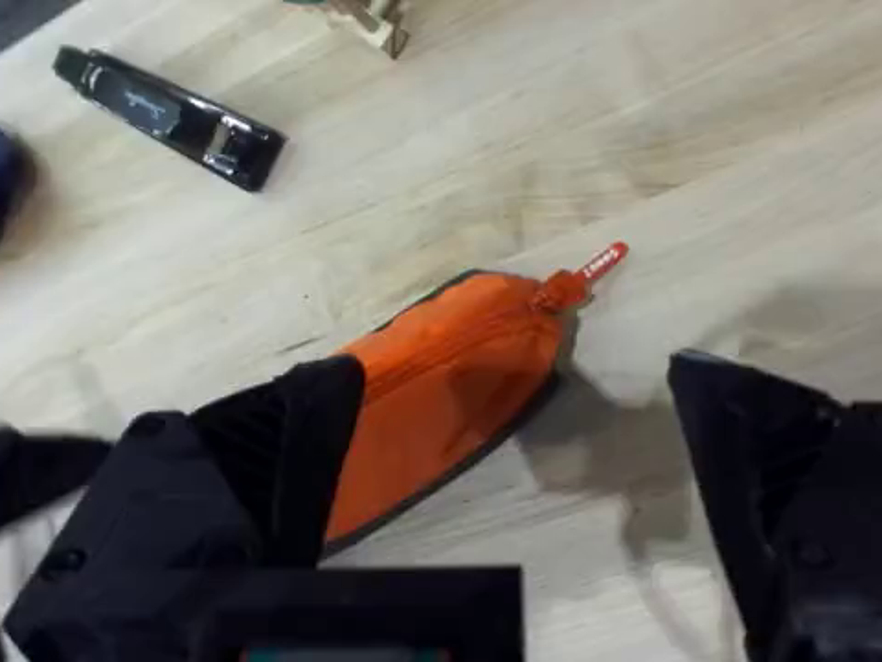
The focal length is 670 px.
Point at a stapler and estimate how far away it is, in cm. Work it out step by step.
Pixel: (164, 114)
Opposite edges: (151, 137), (178, 84)
Size in pixels = sqrt((178 - 151)^2 + (137 - 84)^2) = 59 px
Real size: about 3.4 cm
Depth = focal length * real size / size in pixels = 670 * 3.4 / 59 = 38.6 cm
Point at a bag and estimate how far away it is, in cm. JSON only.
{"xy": [440, 396], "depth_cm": 29.5}
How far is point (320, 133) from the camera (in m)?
0.41
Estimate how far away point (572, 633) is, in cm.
32.5
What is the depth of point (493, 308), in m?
0.30
